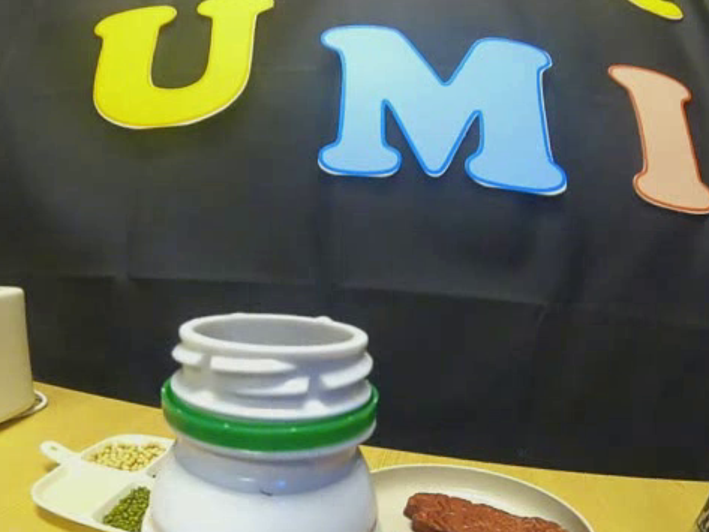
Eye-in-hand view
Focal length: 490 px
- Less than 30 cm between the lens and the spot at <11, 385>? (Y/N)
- N.
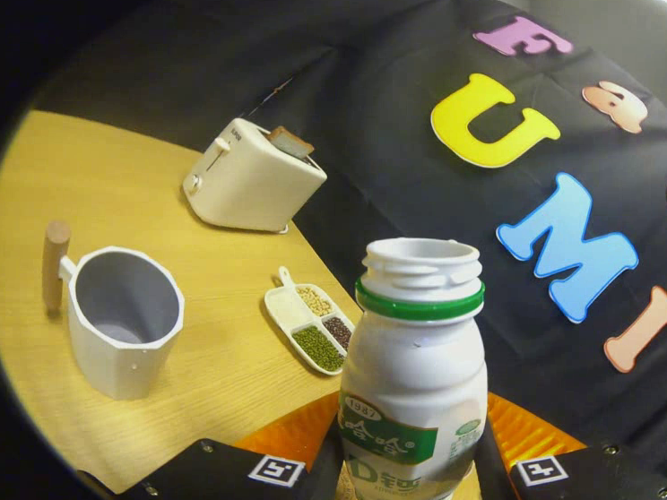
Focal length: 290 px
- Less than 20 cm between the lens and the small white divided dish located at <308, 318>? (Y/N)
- N.
